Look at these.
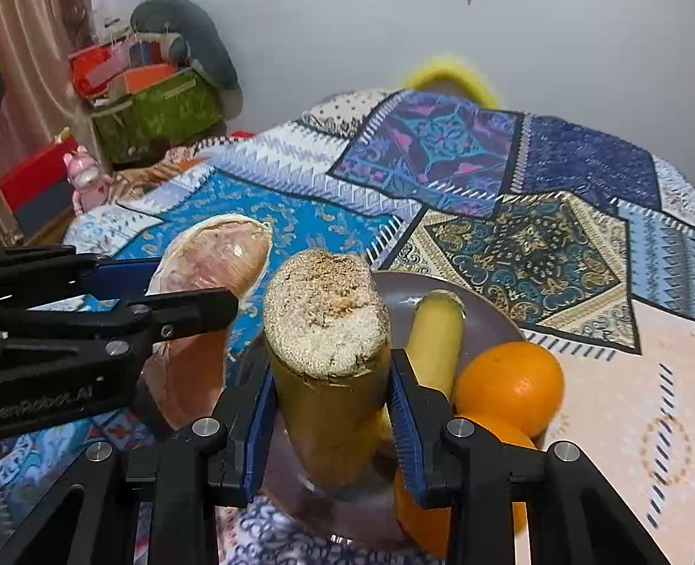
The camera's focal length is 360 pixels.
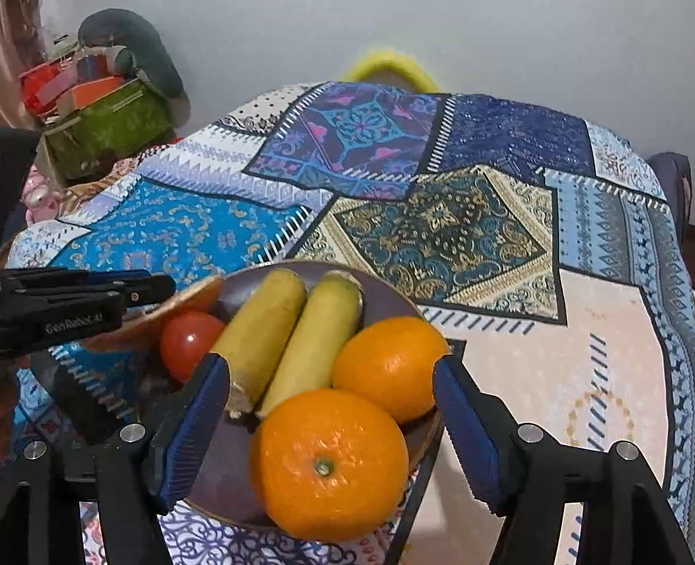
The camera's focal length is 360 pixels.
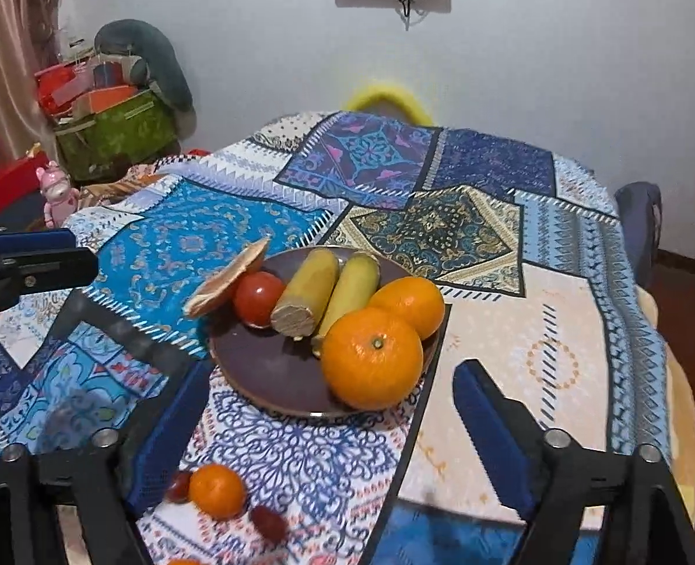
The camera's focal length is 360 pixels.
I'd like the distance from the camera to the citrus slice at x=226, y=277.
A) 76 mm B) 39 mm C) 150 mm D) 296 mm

D

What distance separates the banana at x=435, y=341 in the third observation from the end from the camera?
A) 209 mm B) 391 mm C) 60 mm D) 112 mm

A

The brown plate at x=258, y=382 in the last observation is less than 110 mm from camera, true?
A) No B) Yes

A

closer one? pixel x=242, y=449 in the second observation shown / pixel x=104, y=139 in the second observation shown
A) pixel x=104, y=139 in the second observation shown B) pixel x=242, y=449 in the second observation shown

B

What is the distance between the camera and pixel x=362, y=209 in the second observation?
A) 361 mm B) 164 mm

A

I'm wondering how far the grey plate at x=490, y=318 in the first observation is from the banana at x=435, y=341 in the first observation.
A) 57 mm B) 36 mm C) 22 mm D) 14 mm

A

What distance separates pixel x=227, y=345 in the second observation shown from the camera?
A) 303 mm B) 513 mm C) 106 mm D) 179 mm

D

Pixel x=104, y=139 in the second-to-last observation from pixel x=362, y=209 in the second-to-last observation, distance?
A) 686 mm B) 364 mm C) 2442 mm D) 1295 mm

D

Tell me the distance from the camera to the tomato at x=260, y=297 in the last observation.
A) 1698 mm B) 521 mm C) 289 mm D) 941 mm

C

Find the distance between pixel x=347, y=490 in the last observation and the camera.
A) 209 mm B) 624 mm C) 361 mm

A

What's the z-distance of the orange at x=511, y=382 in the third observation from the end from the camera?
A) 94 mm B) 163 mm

B

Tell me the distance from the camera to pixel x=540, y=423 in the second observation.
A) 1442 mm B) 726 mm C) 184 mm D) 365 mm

C

